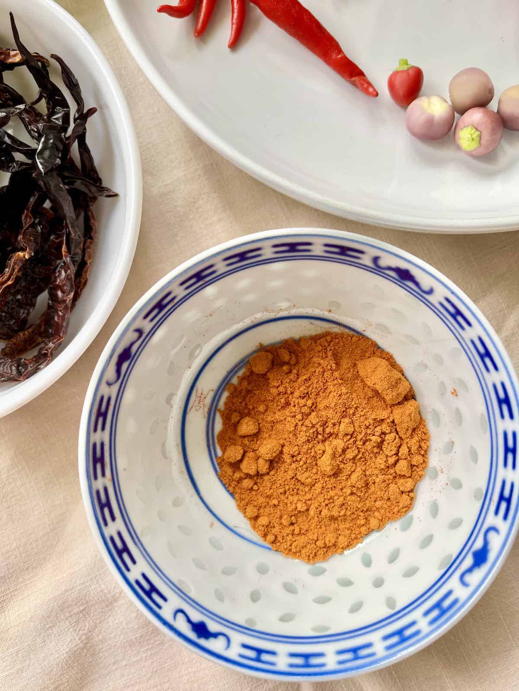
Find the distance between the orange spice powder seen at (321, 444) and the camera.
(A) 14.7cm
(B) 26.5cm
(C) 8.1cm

B

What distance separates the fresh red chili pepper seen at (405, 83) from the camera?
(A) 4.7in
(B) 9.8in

B

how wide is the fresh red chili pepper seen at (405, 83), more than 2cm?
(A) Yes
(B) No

B

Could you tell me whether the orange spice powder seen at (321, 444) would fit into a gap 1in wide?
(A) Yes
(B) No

B

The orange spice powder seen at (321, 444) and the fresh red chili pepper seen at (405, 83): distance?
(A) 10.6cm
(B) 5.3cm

A

